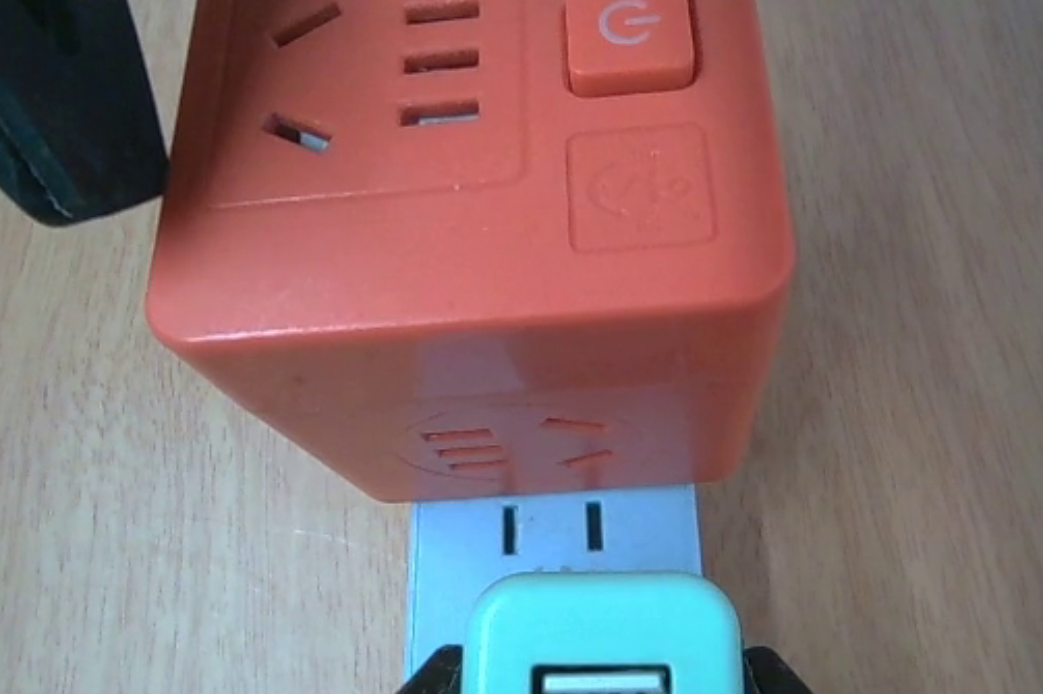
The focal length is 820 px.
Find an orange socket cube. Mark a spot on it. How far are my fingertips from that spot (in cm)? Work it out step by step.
Where the fingertips would meet: pixel (602, 691), depth: about 9.5 cm
Orange socket cube: pixel (475, 237), depth: about 7.1 cm
Forward = object depth - fingertip depth = 7.1 - 9.5 = -2.4 cm
Right of the fingertips: about -1.1 cm
Down from the fingertips: about -4.8 cm
Total distance = sqrt(forward^2 + right^2 + down^2) = sqrt((-2.4)^2 + (-1.1)^2 + (-4.8)^2) = 5.5 cm
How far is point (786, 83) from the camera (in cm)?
18.8
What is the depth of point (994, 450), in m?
0.153
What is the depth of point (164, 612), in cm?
14.8
